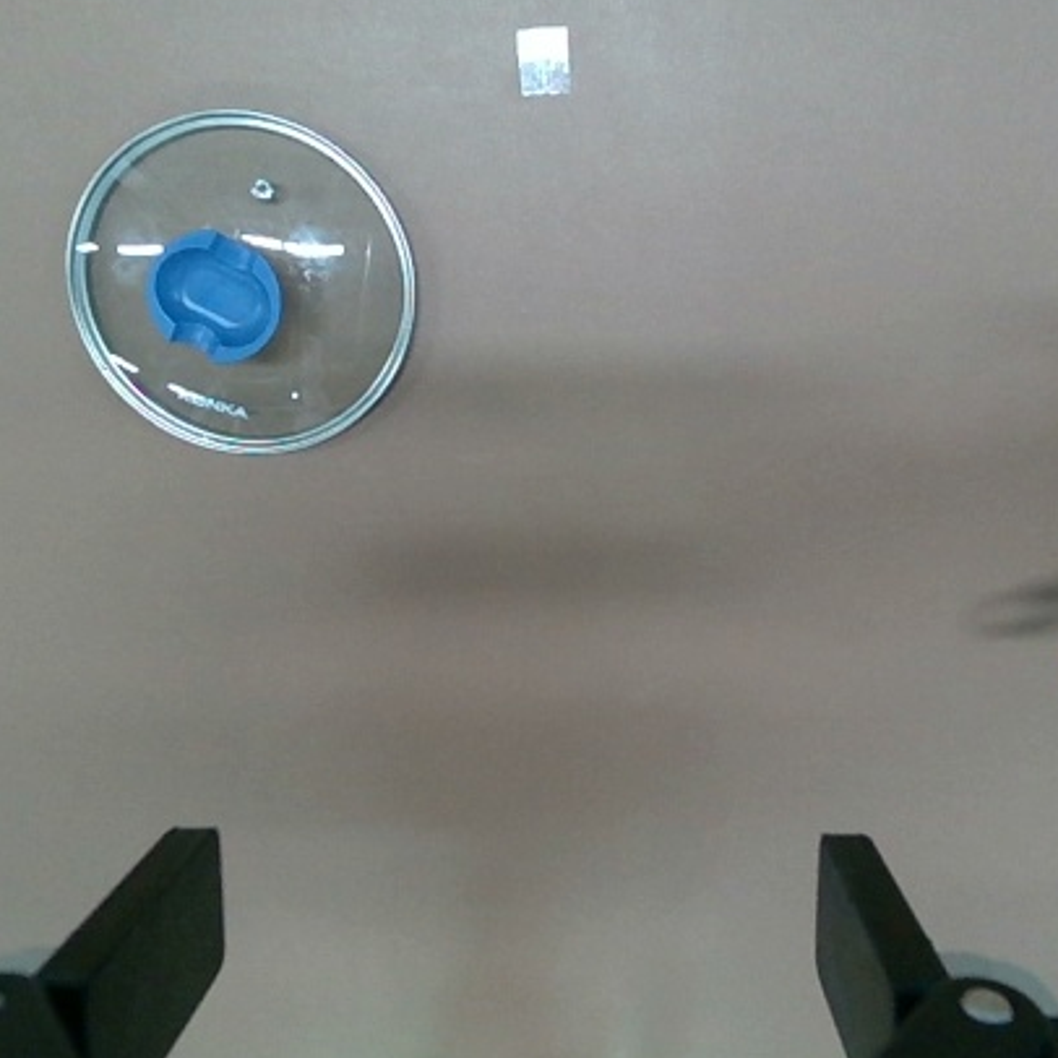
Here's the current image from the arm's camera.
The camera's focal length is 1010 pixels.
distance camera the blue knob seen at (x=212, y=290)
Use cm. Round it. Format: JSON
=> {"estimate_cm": 46}
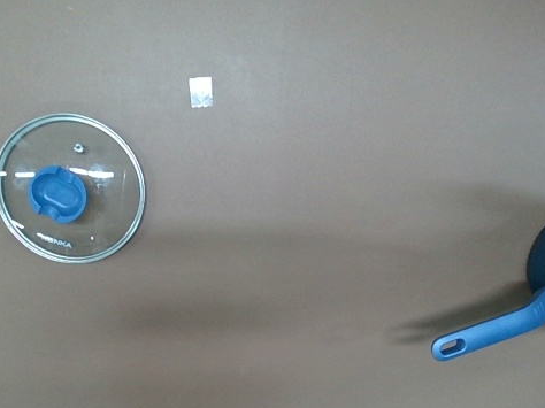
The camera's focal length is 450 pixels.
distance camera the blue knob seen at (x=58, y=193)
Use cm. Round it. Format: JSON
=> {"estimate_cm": 46}
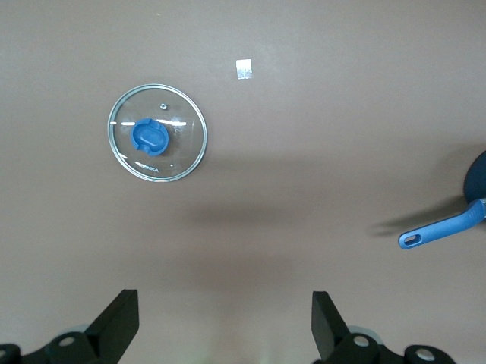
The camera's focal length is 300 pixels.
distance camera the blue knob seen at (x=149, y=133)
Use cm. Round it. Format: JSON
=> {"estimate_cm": 47}
